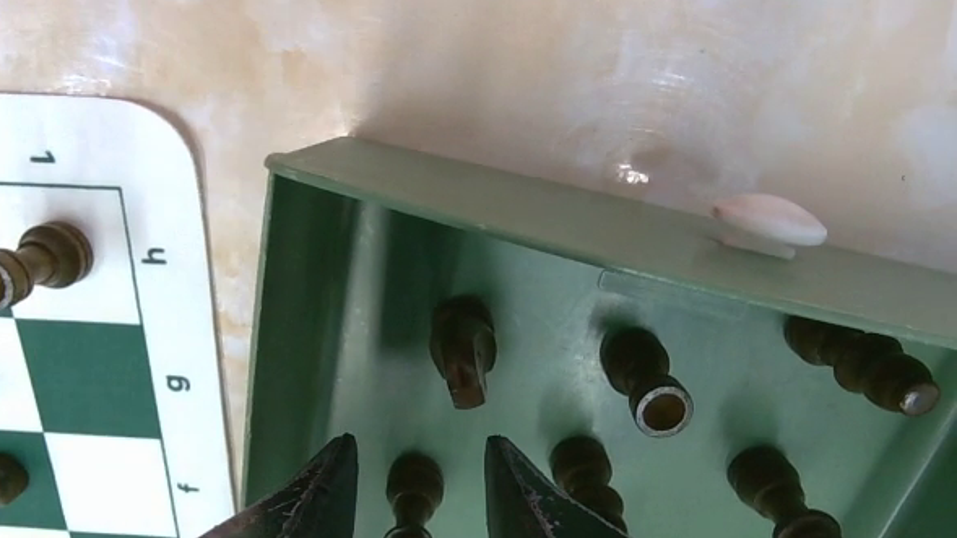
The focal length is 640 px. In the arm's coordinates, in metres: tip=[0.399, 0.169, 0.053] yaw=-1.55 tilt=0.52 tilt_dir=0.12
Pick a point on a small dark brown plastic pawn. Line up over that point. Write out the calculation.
Small dark brown plastic pawn: pixel (413, 481)
Where the gripper would land: (429, 392)
Offset right in the picture ≈ -0.003 m
Offset up in the picture ≈ -0.024 m
Picture right, in the arm's axes = (cos(yaw), sin(yaw)) = (cos(-1.55), sin(-1.55)) = (0.021, -1.000)
Picture up, in the arm's axes = (-sin(yaw), cos(yaw)) = (1.000, 0.021)
Move = offset right · picture right + offset up · picture up = -0.003 · (0.021, -1.000) + (-0.024) · (1.000, 0.021) = (-0.024, 0.002) m
New position = tip + move = (0.399, 0.169) + (-0.024, 0.002) = (0.375, 0.171) m
Distance to move = √((-0.024)² + 0.002²) = 0.024 m
Lined up before moving (within 0.02 m)? 0.024 ≥ 0.02, so no
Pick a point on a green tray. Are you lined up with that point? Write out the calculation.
Green tray: pixel (381, 233)
Where the gripper would land: (429, 392)
Offset right in the picture ≈ -0.013 m
Offset up in the picture ≈ 0.045 m
Picture right, in the arm's axes = (cos(yaw), sin(yaw)) = (cos(-1.55), sin(-1.55)) = (0.021, -1.000)
Picture up, in the arm's axes = (-sin(yaw), cos(yaw)) = (1.000, 0.021)
Move = offset right · picture right + offset up · picture up = -0.013 · (0.021, -1.000) + 0.045 · (1.000, 0.021) = (0.045, 0.014) m
New position = tip + move = (0.399, 0.169) + (0.045, 0.014) = (0.444, 0.183) m
Distance to move = √(0.045² + 0.014²) = 0.047 m
Lined up (within 0.02 m)? 0.047 ≥ 0.02, so no
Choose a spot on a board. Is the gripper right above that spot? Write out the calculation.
Board: pixel (99, 371)
Where the gripper would land: (429, 392)
Offset right in the picture ≈ -0.096 m
Offset up in the picture ≈ 0.004 m
Picture right, in the arm's axes = (cos(yaw), sin(yaw)) = (cos(-1.55), sin(-1.55)) = (0.021, -1.000)
Picture up, in the arm's axes = (-sin(yaw), cos(yaw)) = (1.000, 0.021)
Move = offset right · picture right + offset up · picture up = -0.096 · (0.021, -1.000) + 0.004 · (1.000, 0.021) = (0.002, 0.096) m
New position = tip + move = (0.399, 0.169) + (0.002, 0.096) = (0.401, 0.265) m
Distance to move = √(0.002² + 0.096²) = 0.096 m
Lined up (within 0.02 m)? 0.096 ≥ 0.02, so no
